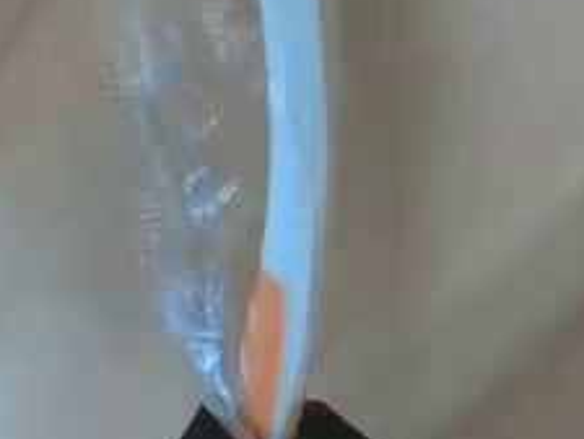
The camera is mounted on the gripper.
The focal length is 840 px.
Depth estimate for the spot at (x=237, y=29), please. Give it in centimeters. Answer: The depth is 10.5 cm.
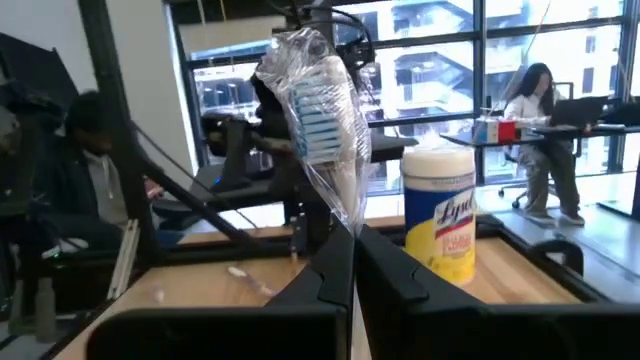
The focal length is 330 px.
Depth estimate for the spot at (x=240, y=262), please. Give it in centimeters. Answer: The depth is 66.8 cm.
